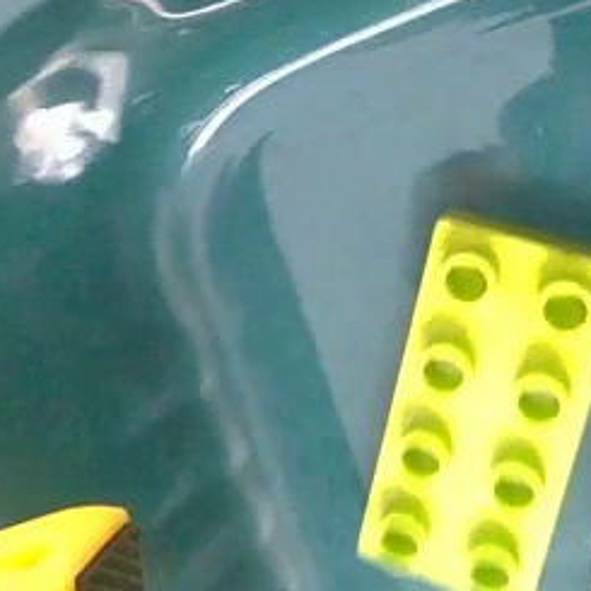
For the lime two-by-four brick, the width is 32 mm.
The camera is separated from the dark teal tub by 140 mm.
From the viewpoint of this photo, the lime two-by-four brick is 155 mm away.
